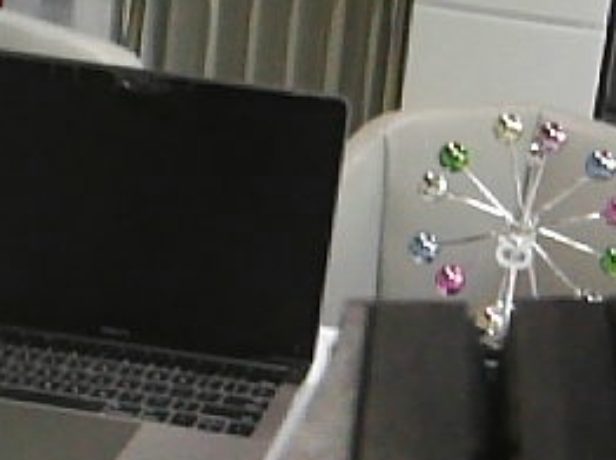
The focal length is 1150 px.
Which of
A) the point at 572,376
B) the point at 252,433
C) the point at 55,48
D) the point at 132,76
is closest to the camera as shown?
the point at 572,376

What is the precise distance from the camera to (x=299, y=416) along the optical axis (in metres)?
0.101

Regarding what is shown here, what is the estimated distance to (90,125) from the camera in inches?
35.62

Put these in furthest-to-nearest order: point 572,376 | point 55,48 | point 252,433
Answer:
point 55,48, point 252,433, point 572,376

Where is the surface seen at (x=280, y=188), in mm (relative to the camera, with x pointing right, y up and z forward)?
(-20, 31, 881)

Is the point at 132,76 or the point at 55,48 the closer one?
the point at 132,76

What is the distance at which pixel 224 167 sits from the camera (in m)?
0.888

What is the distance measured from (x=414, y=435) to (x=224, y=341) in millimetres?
816

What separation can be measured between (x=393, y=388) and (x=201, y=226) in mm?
800

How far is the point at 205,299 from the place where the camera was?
2.969 feet

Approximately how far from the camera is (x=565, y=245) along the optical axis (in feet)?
2.819

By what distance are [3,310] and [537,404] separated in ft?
2.865

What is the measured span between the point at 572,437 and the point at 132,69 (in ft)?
2.703

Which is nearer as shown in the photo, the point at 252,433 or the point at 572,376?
the point at 572,376

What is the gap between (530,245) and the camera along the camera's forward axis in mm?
829

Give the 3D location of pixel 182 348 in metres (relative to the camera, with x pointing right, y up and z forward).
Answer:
(-0.092, -0.087, 0.912)

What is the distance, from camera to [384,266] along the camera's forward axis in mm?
1129

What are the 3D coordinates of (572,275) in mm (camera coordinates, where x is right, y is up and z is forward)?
(196, -36, 859)

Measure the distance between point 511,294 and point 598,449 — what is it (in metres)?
0.772

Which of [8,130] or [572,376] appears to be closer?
[572,376]

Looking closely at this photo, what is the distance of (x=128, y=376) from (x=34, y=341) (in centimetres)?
8.8

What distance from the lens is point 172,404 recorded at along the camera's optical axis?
82.9 cm

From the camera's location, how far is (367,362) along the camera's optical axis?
108 millimetres
